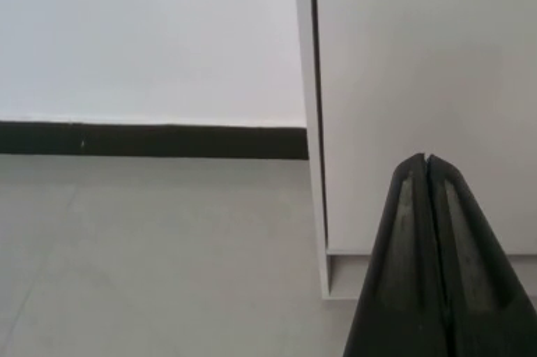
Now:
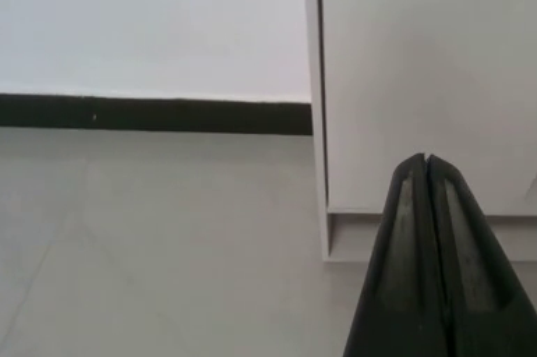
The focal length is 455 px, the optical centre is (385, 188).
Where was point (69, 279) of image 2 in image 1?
[54, 321]
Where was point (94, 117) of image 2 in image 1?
[82, 143]
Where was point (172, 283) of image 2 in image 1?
[163, 324]
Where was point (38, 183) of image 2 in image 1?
[24, 214]
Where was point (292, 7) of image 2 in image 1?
[287, 31]
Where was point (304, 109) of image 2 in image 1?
[300, 133]
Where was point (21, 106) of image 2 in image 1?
[6, 133]
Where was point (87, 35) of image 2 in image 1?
[71, 61]
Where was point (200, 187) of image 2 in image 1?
[193, 218]
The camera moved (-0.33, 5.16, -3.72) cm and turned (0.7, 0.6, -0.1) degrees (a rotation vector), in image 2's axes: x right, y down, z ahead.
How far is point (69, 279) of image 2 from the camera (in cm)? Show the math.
Match in image 1: (54, 321)
Lens distortion: small
Corrected for the turn = (54, 321) rotated by (-0.7, -0.6, 0.1) degrees = (45, 328)
Disparity in y = 328 - 279 = 49 px
Pixels from centre = 328 - 188 = 140 px
Depth = (focal length * move down - pixels from centre * move ahead) / disparity = (455 * 5.16 - 140 * (-3.72)) / 49 = (2347.8 - (-520.8)) / 49 = 2868.6 / 49 = 58.5 cm
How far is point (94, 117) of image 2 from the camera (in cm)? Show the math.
Match in image 1: (82, 143)
Lens distortion: small
Corrected for the turn = (82, 143) rotated by (-0.7, -0.6, 0.1) degrees = (76, 148)
Disparity in y = 148 - 117 = 31 px
Pixels from centre = 148 - 188 = -40 px
Depth = (focal length * move down - pixels from centre * move ahead) / disparity = (455 * 5.16 - (-40) * (-3.72)) / 31 = (2347.8 - 148.8) / 31 = 2199 / 31 = 70.9 cm
